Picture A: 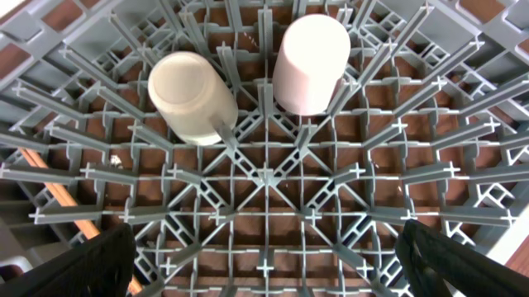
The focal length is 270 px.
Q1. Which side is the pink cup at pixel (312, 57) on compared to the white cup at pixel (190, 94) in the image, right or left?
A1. right

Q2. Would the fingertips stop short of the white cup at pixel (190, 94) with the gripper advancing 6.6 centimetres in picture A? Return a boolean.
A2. true

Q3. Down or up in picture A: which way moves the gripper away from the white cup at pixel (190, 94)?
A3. down

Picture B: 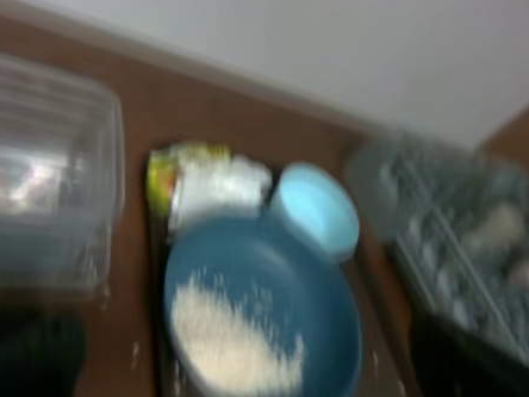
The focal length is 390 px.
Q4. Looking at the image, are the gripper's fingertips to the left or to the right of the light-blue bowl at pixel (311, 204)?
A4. left

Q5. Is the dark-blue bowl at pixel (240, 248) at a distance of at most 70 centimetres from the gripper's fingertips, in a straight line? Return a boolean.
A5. true

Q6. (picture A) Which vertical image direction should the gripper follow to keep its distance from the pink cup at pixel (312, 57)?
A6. down

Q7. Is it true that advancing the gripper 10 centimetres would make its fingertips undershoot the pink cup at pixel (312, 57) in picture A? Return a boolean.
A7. true

